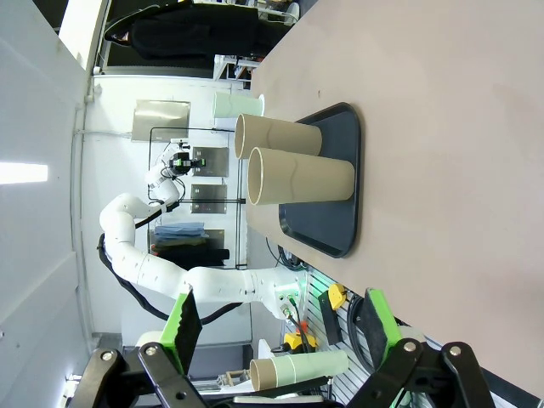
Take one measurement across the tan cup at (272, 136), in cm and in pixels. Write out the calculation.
Physical size: about 17.0 cm
Opposite edges: (235, 136), (320, 136)
Size in the image = 320 - 235 = 85 px
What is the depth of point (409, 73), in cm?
34.9
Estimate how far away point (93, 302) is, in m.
3.927
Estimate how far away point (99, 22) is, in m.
3.436
